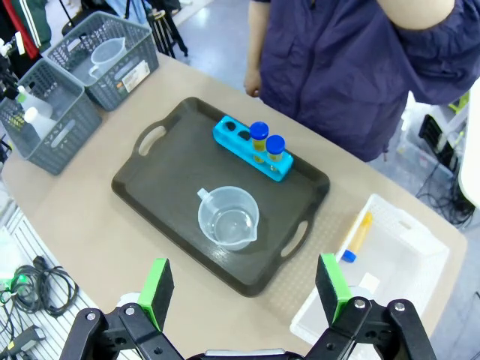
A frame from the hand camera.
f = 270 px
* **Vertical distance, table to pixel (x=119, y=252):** 0cm
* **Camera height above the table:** 53cm
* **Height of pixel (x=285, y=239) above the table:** 0cm
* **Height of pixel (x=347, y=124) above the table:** 4cm
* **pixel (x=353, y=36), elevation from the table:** 22cm
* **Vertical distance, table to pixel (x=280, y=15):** 19cm
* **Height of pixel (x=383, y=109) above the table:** 10cm
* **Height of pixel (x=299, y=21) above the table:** 20cm
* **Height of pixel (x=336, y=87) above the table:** 12cm
